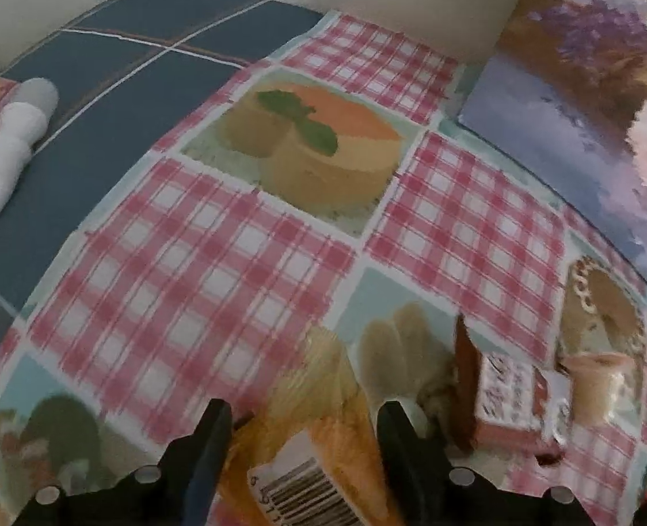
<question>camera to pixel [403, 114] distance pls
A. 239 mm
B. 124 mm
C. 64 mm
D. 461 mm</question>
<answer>A</answer>
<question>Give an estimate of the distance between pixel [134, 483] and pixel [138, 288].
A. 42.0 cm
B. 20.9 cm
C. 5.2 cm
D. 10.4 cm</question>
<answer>D</answer>
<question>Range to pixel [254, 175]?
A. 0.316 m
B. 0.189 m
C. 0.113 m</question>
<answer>B</answer>
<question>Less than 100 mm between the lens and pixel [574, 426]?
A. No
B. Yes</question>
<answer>A</answer>
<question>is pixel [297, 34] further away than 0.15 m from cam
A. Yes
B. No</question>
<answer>A</answer>
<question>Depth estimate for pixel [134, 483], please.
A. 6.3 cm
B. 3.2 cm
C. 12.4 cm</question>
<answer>A</answer>
